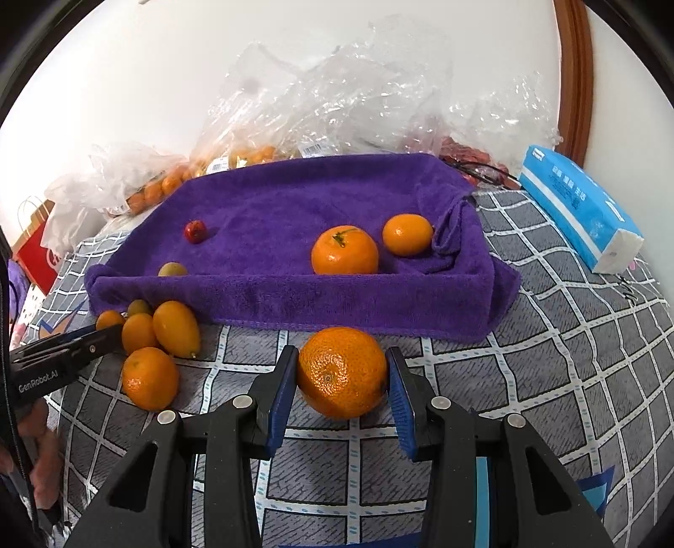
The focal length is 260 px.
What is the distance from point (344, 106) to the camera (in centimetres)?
26.4

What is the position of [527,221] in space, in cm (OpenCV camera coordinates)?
(18.4, -6.6, 20.4)

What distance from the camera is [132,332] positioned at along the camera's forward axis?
5.28 inches

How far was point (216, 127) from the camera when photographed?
0.326m

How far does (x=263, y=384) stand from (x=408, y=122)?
11.93 inches

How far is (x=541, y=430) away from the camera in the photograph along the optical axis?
0.289ft

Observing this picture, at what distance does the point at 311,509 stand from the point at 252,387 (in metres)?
0.064

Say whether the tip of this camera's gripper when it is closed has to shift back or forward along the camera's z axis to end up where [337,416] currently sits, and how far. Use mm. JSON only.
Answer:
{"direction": "back", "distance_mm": 31}

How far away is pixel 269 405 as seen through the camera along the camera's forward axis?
0.075 meters

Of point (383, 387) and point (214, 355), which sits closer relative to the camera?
point (383, 387)

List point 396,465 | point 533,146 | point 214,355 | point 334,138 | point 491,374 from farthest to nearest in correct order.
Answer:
point 334,138
point 533,146
point 214,355
point 491,374
point 396,465

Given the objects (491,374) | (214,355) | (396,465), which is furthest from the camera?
(214,355)

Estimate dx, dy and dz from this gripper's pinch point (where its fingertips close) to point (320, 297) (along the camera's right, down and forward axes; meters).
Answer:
(-0.013, -0.031, 0.010)

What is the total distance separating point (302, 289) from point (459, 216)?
12.2 centimetres

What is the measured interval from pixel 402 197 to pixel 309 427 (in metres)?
0.230

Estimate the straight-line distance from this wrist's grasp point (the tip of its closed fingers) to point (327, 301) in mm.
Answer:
32

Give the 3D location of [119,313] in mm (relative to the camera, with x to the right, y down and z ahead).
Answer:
(-180, 21, 152)

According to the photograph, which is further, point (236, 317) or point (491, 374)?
point (236, 317)

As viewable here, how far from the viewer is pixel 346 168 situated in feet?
0.915

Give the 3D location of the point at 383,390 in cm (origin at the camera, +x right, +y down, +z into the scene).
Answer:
(1.7, 4.3, 10.1)

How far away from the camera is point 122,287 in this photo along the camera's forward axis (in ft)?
0.525

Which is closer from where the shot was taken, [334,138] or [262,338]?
[262,338]

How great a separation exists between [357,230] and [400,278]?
45mm

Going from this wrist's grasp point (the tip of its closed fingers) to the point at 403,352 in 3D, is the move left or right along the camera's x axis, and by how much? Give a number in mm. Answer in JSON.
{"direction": "right", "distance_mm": 33}

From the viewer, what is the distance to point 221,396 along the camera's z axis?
0.127 m

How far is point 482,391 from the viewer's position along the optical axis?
113 mm

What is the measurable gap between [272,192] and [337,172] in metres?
0.082
